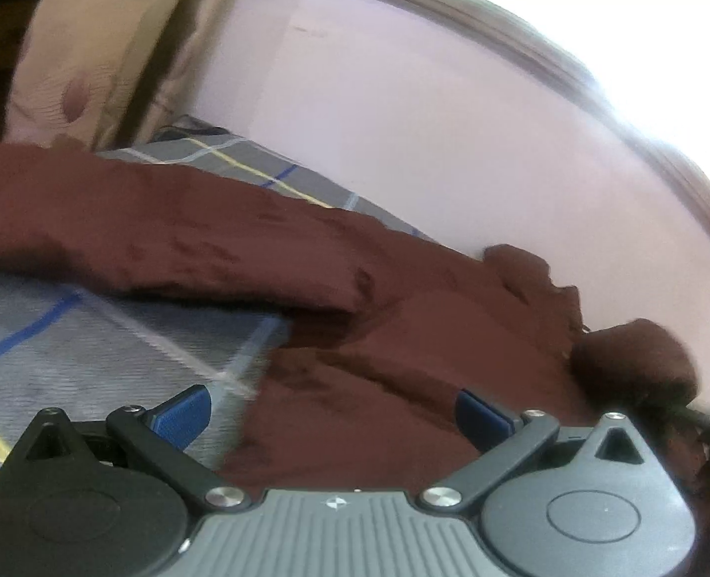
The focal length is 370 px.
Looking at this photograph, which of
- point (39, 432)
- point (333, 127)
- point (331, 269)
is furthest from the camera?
point (333, 127)

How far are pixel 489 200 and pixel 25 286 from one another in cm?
56.9

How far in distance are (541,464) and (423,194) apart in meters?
0.519

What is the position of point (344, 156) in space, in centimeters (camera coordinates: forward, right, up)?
(56.4, -1.4, 20.8)

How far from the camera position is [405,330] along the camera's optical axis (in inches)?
9.75

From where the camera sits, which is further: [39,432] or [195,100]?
[195,100]

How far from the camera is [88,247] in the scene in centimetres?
16.4

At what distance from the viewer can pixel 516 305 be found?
42.1 cm

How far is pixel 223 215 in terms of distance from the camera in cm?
26.6

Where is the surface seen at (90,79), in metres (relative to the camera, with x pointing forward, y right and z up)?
(0.356, -0.358, 0.294)

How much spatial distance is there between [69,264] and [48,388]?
2.72 inches

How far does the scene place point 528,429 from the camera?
85 mm

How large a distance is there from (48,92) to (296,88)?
394mm

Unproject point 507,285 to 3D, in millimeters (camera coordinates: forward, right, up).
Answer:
(459, 200, 5)

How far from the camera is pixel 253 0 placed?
18.47 inches

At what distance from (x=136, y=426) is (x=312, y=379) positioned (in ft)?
0.364

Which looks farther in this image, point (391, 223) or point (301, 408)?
point (391, 223)

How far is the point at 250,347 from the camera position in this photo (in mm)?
220

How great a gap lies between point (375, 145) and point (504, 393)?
42.7cm

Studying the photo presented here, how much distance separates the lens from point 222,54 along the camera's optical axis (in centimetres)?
51.8

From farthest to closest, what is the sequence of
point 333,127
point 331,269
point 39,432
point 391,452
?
1. point 333,127
2. point 331,269
3. point 391,452
4. point 39,432

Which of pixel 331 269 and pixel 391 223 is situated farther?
pixel 391 223

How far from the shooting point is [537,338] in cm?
38.6
